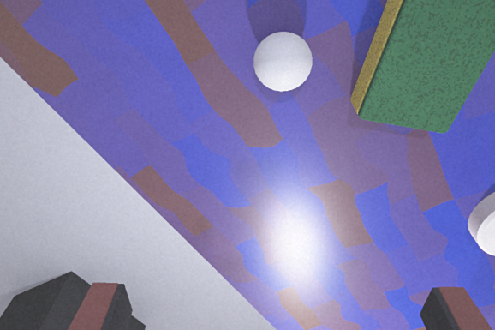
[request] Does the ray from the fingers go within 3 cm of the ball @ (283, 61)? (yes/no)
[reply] no
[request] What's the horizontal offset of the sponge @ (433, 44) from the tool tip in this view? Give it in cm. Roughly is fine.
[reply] Just about 11 cm right.
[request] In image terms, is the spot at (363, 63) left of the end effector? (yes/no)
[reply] no
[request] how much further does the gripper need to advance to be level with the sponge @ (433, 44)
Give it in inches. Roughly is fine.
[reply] The sponge @ (433, 44) is 6 in ahead.
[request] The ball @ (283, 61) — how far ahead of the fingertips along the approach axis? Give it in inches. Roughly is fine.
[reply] About 6 in along the axis.
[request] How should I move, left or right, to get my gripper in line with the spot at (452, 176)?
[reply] Should be right.
